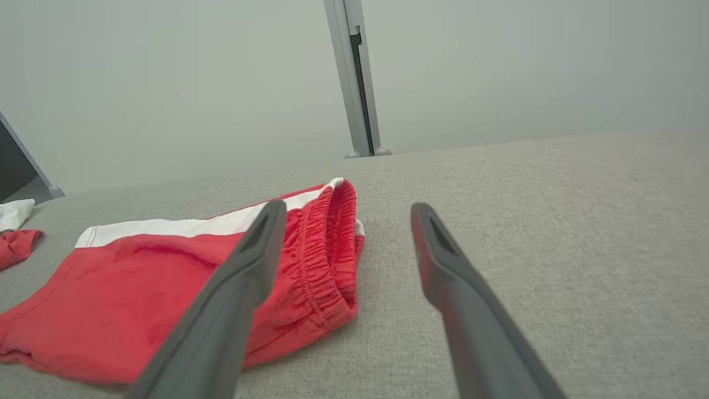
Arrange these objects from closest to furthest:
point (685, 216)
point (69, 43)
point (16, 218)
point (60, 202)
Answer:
point (685, 216)
point (16, 218)
point (60, 202)
point (69, 43)

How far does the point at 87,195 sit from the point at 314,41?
0.485m

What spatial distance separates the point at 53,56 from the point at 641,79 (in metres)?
1.244

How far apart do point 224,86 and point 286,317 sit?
25.44 inches

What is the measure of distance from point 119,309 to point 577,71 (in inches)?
29.43

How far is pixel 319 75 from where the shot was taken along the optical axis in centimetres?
64.5

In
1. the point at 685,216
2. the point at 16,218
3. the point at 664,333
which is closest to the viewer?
the point at 664,333

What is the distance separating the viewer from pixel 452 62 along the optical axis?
600 mm

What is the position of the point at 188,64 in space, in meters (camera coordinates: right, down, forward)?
(-0.359, -0.291, 0.669)

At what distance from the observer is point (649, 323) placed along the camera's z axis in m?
0.172

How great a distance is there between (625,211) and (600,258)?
6.6cm

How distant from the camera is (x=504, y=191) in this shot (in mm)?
297

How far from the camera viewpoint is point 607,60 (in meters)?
0.557

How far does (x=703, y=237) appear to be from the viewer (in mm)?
212

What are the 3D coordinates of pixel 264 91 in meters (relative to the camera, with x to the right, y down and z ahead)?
(-0.195, -0.233, 0.679)

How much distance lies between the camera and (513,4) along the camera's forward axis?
1.751 feet

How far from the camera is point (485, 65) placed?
594 mm

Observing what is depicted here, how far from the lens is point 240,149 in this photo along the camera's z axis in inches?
30.33

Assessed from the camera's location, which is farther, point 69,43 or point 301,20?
point 69,43

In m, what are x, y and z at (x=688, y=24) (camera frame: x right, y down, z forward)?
(0.565, -0.296, 0.503)

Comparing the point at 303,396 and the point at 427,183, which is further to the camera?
the point at 427,183

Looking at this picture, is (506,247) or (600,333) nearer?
(600,333)

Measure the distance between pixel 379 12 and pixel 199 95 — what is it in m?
0.429
